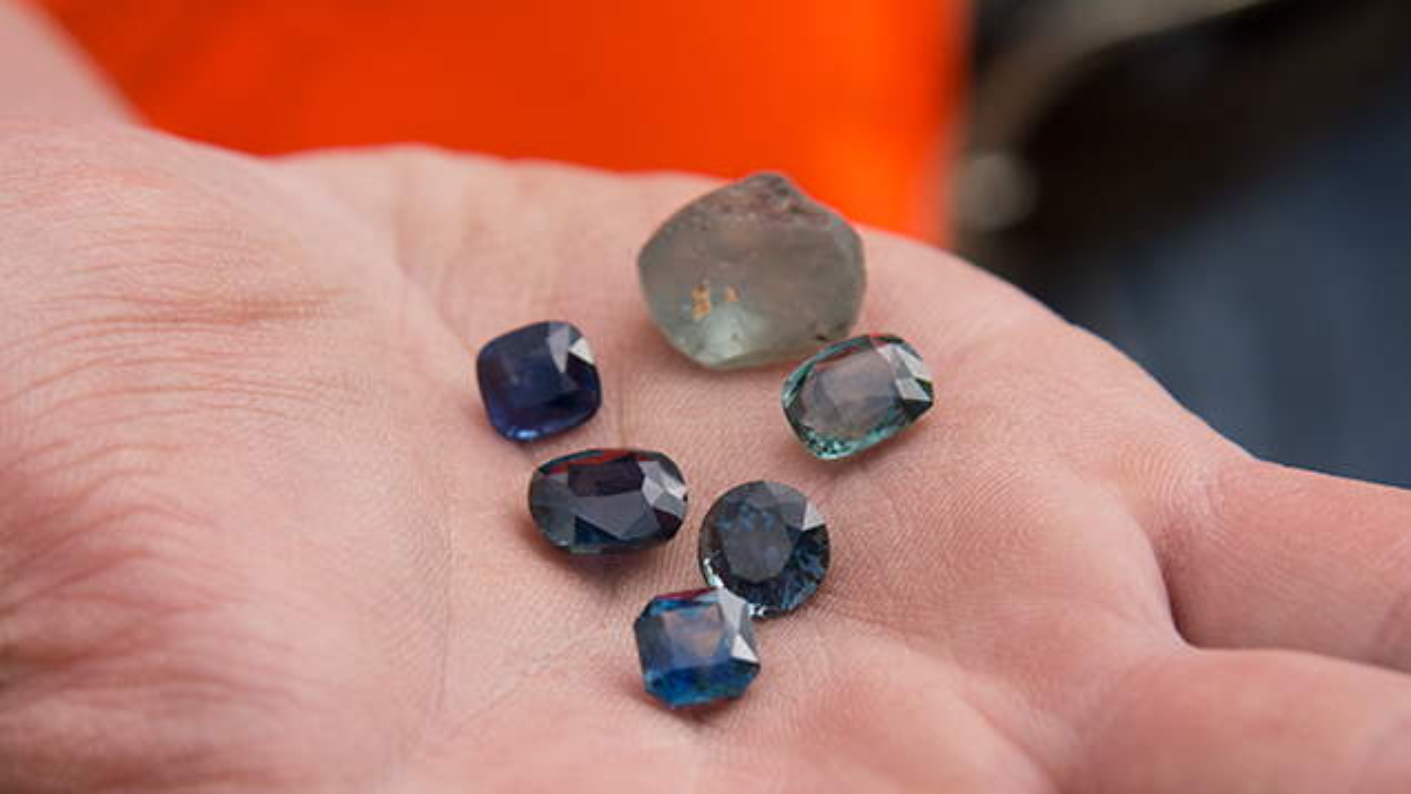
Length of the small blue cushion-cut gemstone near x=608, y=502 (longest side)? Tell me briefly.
10 mm, roughly.
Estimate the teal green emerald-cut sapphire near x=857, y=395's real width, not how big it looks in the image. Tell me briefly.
Probably around 7 mm.
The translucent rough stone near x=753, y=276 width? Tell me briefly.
Approximately 17 mm.
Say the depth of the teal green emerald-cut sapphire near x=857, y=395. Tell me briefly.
Approximately 92 mm.
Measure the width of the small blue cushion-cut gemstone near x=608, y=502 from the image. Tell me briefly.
About 7 mm, judging by the image.
